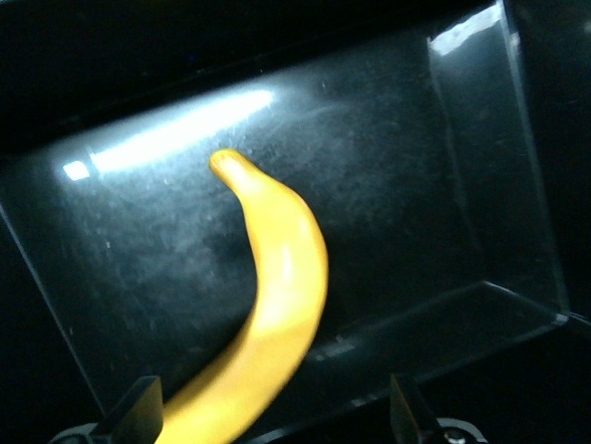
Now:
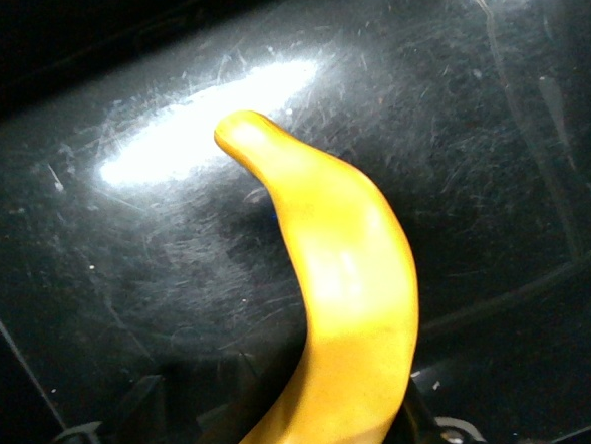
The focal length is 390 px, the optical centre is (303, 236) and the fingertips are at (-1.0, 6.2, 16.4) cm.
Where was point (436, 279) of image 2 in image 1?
[341, 265]
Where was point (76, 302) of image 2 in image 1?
[94, 268]
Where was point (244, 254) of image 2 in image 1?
[214, 242]
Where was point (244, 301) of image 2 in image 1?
[212, 273]
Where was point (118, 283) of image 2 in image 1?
[126, 257]
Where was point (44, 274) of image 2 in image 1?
[73, 248]
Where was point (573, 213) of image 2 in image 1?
[429, 227]
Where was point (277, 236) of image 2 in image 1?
[237, 231]
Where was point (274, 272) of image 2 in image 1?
[233, 255]
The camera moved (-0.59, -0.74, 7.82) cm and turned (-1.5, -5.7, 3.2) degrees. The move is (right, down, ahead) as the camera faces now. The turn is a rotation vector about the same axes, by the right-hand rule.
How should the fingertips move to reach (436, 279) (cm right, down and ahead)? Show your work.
Same point in image 1: (341, 265)
Lens distortion: small
Corrected for the turn = (341, 265) rotated by (1.5, 5.7, -3.2) degrees = (382, 252)
Parallax in x = 382 - 436 = -54 px
Pixels from centre = 382 - 303 = 79 px
Depth = (focal length * move right - pixels from centre * move ahead) / parallax = (390 * (-0.59) - 79 * 7.82) / (-54) = (-230.1 - 617.78) / (-54) = -847.88 / (-54) = 15.7 cm
Right of the camera = (x - centre x) * depth / focal length = (436 - 303) * 15.7 / 390 = 5.4 cm
Down from the camera = (y - centre y) * depth / focal length = (279 - 236) * 15.7 / 390 = 1.7 cm
Offset = (right, down, depth) - fingertips = (5.4, 1.7, 15.7) - (-1.0, 6.2, 16.4) = (6.4, -4.5, -0.7) cm
Would closing now pinch that exact spot? no
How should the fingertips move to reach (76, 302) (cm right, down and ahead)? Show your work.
Same point in image 1: (94, 268)
Lens distortion: small
Corrected for the turn = (94, 268) rotated by (1.5, 5.7, -3.2) degrees = (144, 267)
Parallax in x = 144 - 76 = 68 px
Pixels from centre = 144 - 303 = -159 px
Depth = (focal length * move right - pixels from centre * move ahead) / parallax = (390 * (-0.59) - (-159) * 7.82) / 68 = (-230.1 - (-1243.38)) / 68 = 1013.28 / 68 = 14.9 cm
Right of the camera = (x - centre x) * depth / focal length = (76 - 303) * 14.9 / 390 = -8.7 cm
Down from the camera = (y - centre y) * depth / focal length = (302 - 236) * 14.9 / 390 = 2.5 cm
Offset = (right, down, depth) - fingertips = (-8.7, 2.5, 14.9) - (-1.0, 6.2, 16.4) = (-7.7, -3.7, -1.5) cm
Would closing now pinch that exact spot? no
